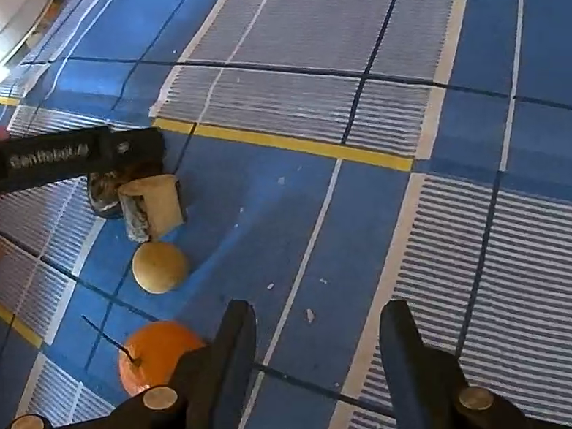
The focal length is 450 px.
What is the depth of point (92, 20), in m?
0.361
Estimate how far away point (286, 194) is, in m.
0.221
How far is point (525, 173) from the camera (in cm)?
18.9
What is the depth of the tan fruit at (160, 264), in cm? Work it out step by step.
Real size ≈ 2.6 cm
Edges: (160, 241), (160, 294)
Size in the image = 294 - 241 = 53 px
Depth = focal length · real size / size in the image = 450 · 2.6 / 53 = 22.1 cm
